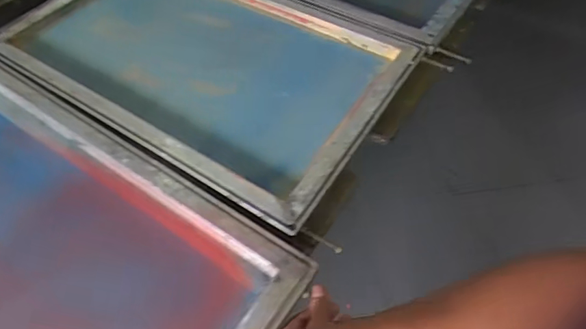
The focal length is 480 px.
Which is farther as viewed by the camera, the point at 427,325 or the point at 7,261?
the point at 7,261

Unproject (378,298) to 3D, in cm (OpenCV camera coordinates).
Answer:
(36.0, 58.2, 223.0)

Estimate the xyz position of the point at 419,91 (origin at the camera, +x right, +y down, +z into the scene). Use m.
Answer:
(0.209, -0.125, 0.854)

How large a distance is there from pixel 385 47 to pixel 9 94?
65.4 centimetres

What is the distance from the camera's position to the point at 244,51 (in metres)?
0.811

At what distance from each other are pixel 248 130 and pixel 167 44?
21.5 centimetres

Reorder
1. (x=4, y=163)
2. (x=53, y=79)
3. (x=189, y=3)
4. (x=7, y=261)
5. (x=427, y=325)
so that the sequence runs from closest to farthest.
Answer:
(x=427, y=325)
(x=7, y=261)
(x=4, y=163)
(x=53, y=79)
(x=189, y=3)

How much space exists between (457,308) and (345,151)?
338mm

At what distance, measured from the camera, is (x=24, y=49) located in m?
0.773

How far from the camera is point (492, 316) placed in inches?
15.07

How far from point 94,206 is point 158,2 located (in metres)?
0.460

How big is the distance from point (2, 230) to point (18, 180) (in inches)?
3.18

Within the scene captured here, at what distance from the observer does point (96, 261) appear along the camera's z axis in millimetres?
592

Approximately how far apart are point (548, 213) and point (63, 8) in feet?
6.977

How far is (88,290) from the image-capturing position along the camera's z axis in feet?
1.884

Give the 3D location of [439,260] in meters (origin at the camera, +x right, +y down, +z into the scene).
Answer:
(0.632, 0.423, 2.303)

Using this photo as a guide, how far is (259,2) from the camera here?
952mm

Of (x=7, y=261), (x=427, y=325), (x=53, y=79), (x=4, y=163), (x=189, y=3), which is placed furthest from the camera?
(x=189, y=3)

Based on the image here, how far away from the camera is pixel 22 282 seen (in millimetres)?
552

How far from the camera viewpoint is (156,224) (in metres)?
0.622

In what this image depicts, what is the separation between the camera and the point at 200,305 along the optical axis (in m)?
0.593

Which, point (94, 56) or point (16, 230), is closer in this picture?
point (16, 230)
